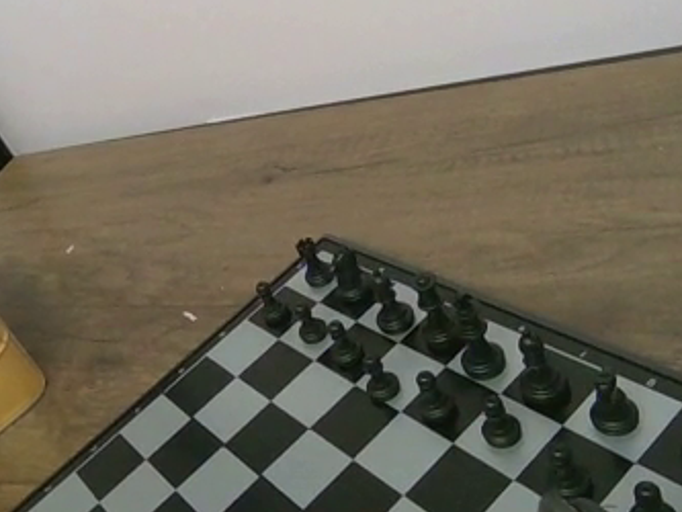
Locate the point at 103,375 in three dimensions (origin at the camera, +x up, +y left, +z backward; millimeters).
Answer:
(-77, 152, -496)

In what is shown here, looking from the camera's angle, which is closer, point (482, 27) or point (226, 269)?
point (226, 269)

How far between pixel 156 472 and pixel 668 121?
353 millimetres

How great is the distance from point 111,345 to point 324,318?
165 millimetres

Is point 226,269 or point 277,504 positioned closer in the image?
point 277,504

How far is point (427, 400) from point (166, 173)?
1.288 feet

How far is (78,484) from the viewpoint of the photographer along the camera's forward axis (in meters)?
0.405

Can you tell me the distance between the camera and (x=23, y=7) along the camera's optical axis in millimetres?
733

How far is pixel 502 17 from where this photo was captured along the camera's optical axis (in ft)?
1.986

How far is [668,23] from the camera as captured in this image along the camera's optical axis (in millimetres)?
575

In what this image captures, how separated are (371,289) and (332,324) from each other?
0.166 feet

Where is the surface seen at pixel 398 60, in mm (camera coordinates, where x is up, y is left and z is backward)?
(157, -44, -656)

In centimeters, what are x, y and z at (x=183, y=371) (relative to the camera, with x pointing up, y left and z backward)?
(-6.6, 9.0, -44.7)

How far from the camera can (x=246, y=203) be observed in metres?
0.595

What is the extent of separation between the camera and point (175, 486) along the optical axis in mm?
382

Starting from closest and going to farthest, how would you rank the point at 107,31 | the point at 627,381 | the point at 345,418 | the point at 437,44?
the point at 627,381 → the point at 345,418 → the point at 437,44 → the point at 107,31

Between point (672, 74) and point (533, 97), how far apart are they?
0.275ft

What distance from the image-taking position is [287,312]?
0.452 metres

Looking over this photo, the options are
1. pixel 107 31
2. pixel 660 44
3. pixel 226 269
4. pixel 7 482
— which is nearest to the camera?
pixel 7 482

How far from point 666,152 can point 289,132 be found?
290 millimetres

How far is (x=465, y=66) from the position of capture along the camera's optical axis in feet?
2.105

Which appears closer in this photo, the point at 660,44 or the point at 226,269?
the point at 226,269

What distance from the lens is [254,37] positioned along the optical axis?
0.680 m
